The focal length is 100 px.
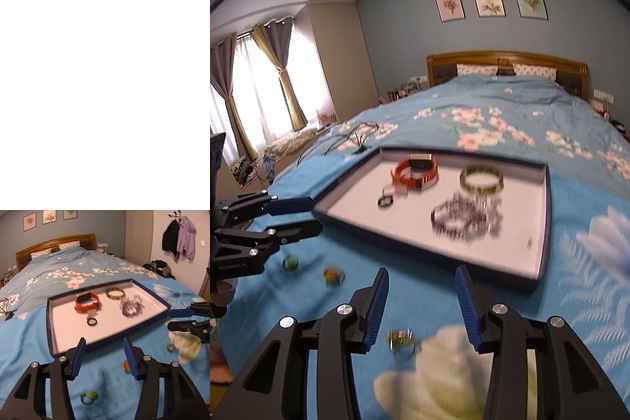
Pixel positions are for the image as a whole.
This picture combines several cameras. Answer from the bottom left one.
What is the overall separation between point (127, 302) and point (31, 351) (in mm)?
266

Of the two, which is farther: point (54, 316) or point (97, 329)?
point (54, 316)

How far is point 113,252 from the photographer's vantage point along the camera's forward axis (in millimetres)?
2206

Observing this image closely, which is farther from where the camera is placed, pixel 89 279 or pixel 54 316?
pixel 89 279

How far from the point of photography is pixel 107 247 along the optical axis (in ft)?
6.707

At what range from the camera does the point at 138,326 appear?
188 mm

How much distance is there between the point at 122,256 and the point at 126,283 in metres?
2.527

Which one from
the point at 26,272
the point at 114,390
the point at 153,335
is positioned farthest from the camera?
the point at 26,272

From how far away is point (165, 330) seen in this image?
0.205 meters

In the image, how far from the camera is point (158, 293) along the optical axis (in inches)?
12.93

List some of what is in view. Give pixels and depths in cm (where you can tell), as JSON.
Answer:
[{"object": "wooden headboard", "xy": [55, 244], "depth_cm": 145.9}, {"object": "yellow-black bangle", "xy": [115, 293]}, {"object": "green-stone ring", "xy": [89, 397]}, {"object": "purple bead bracelet", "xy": [130, 307]}, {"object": "shallow tray", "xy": [49, 323], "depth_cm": 19.6}, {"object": "orange ring", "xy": [126, 366]}]

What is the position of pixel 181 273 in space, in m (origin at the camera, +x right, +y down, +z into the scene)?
(1.248, -0.682, 1.163)

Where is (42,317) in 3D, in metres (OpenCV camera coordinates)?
(-0.171, 0.007, 0.235)

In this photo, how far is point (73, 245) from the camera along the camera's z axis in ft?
4.989

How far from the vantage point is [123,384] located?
0.128 m

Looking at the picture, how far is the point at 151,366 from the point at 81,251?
1.914 metres

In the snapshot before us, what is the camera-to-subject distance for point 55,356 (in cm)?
13.4

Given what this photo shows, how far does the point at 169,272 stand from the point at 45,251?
2.317 m
